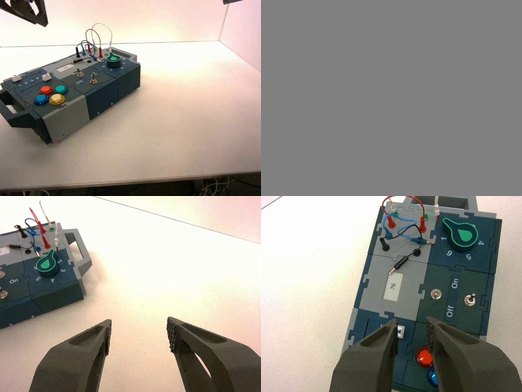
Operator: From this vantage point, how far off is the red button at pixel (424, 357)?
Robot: 26.0 cm
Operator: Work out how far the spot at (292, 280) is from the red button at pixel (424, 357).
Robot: 35.5 cm
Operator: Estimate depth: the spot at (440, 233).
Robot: 30.4 cm
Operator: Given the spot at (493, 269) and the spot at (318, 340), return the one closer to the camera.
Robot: the spot at (493, 269)
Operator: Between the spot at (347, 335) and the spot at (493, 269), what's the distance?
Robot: 26.2 cm
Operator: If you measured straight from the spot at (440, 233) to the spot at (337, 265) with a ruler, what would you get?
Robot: 24.4 cm
